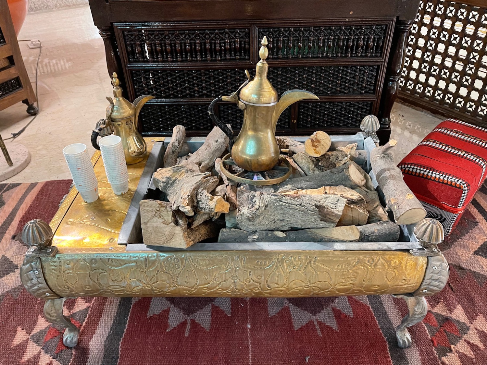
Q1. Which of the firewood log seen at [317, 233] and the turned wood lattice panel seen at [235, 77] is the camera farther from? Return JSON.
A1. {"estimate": "turned wood lattice panel"}

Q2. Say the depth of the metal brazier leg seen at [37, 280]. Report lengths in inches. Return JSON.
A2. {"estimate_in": 41.2}

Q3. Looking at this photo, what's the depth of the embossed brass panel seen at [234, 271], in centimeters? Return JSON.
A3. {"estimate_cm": 104.8}

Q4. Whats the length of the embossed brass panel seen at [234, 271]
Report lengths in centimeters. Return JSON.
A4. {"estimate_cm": 79.6}

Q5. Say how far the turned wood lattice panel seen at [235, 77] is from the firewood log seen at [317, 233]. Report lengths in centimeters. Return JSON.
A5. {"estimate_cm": 84.8}

